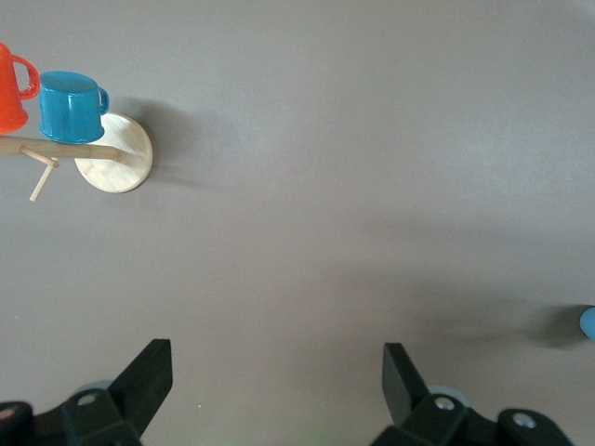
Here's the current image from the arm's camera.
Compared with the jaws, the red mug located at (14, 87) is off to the left.
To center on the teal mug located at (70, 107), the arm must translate left.
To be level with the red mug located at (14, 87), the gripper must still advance 19.4 centimeters.
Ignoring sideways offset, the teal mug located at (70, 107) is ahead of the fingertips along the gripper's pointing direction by 29.3 centimeters.
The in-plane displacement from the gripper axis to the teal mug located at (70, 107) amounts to 27.4 centimeters to the left and 18.5 centimeters up.
